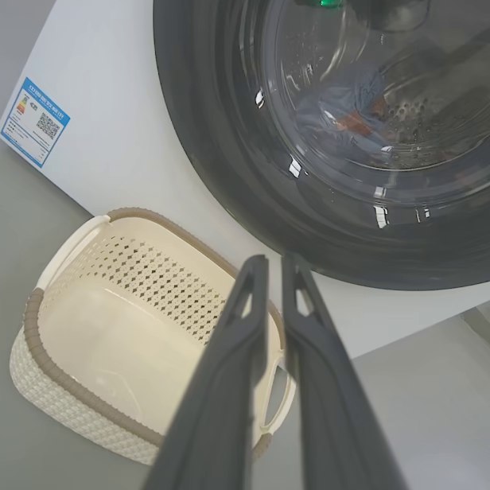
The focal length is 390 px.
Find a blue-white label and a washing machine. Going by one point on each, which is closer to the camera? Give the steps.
Blue-white label: at (36, 121), depth ~ 48.8 cm
Washing machine: at (422, 101), depth ~ 39.9 cm
Comparison: 39.9 < 48.8
Closer to the camera: washing machine
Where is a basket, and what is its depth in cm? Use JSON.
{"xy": [136, 284], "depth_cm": 55.1}
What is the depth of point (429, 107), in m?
0.401
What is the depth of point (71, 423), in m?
0.377
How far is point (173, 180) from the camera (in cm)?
49.3
